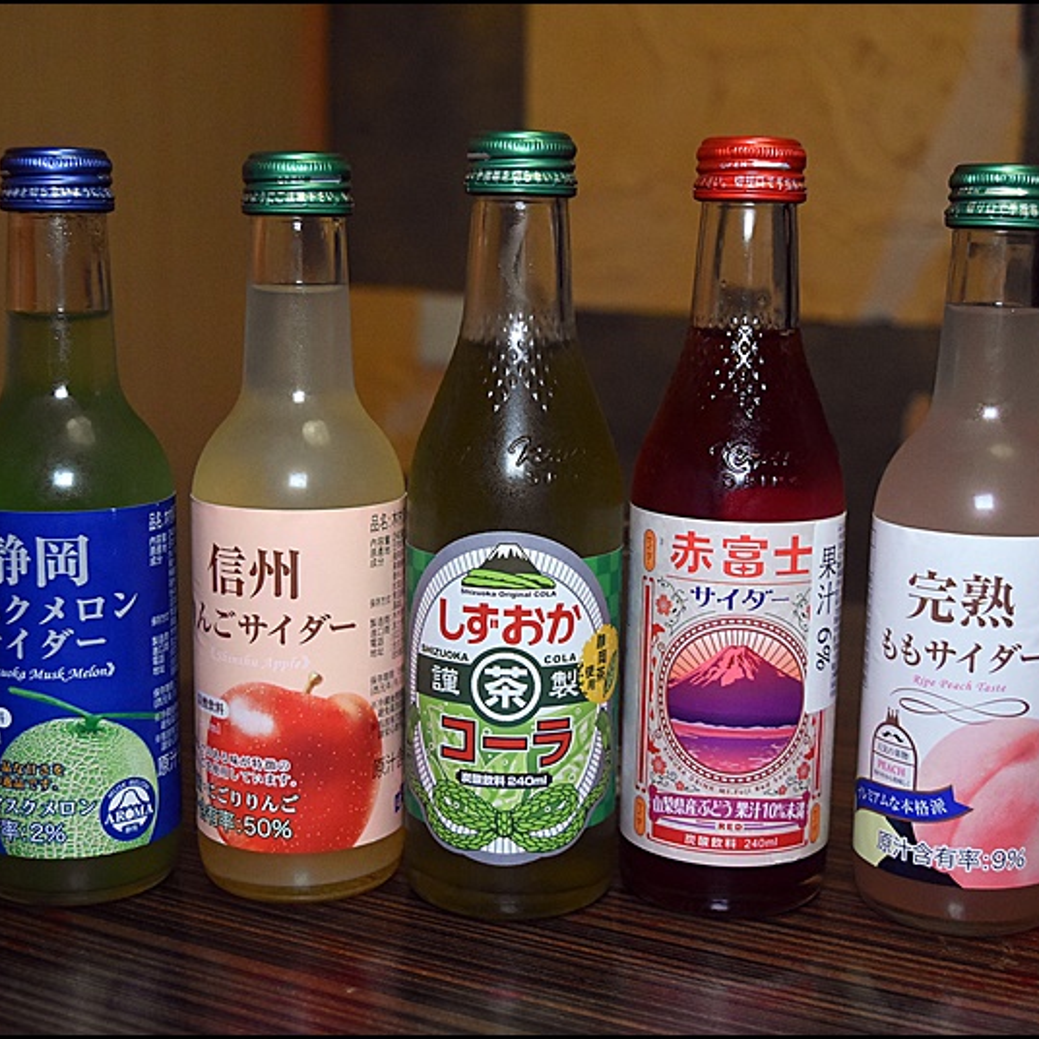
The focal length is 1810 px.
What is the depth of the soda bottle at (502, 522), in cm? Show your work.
Opposite edges: (522, 131), (512, 918)
Actual size ≈ 20.6 cm
Size in pixels = √((522 - 512)² + (918 - 131)²) = 787 px
Distance from the camera = focal length × actual size / size in pixels = 1810 × 20.6 / 787 = 47.4 cm
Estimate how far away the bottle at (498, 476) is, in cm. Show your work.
Opposite edges: (522, 128), (513, 922)
Actual size ≈ 20.8 cm
Size in pixels = √((522 - 513)² + (922 - 128)²) = 794 px
Distance from the camera = focal length × actual size / size in pixels = 1810 × 20.8 / 794 = 47.4 cm
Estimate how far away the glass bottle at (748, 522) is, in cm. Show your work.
Opposite edges: (758, 134), (719, 915)
Actual size ≈ 20.7 cm
Size in pixels = √((758 - 719)² + (915 - 134)²) = 782 px
Distance from the camera = focal length × actual size / size in pixels = 1810 × 20.7 / 782 = 47.9 cm
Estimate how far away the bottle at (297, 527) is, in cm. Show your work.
Opposite edges: (302, 150), (297, 903)
Actual size ≈ 20.1 cm
Size in pixels = √((302 - 297)² + (903 - 150)²) = 753 px
Distance from the camera = focal length × actual size / size in pixels = 1810 × 20.1 / 753 = 48.3 cm
